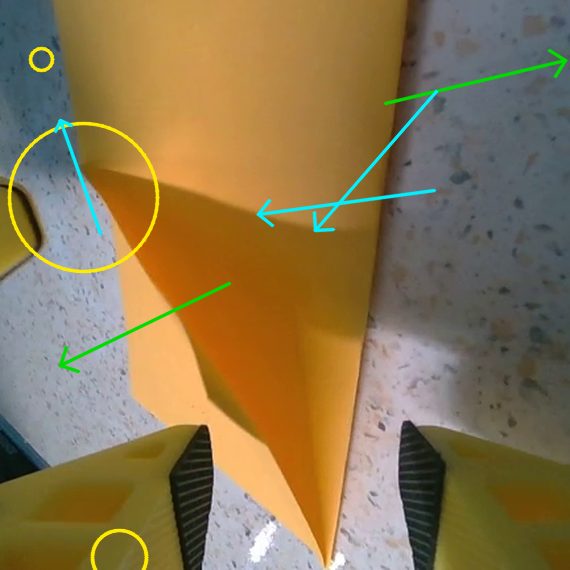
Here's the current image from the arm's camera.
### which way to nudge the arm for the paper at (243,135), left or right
Left

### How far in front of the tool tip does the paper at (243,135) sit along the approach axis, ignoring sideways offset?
1.6 inches

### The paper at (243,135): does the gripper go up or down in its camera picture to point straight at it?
Up

